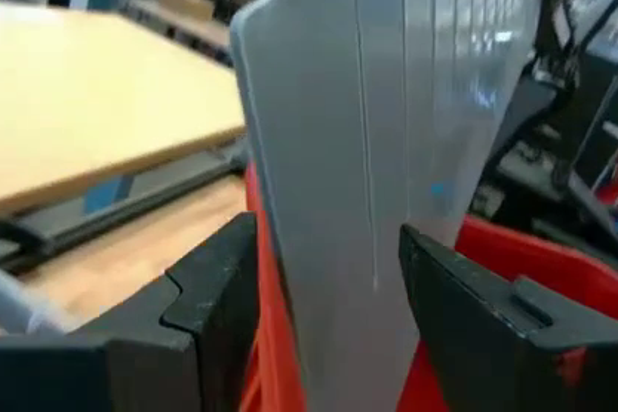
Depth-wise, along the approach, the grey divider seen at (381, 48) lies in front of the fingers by 1.2 in.
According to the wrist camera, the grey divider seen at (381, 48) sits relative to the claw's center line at 1.5 in up.
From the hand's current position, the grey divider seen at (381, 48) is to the right.
